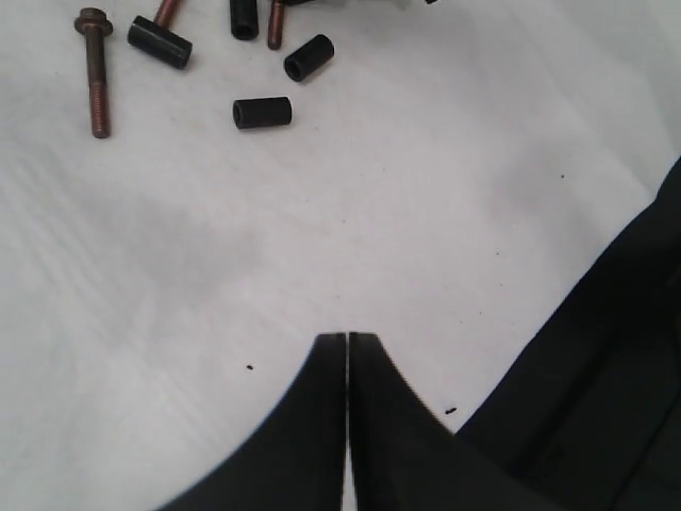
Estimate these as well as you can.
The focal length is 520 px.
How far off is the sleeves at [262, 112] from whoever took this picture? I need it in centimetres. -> 32.8
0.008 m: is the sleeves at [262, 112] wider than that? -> yep
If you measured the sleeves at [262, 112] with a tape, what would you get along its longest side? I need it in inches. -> 1.4
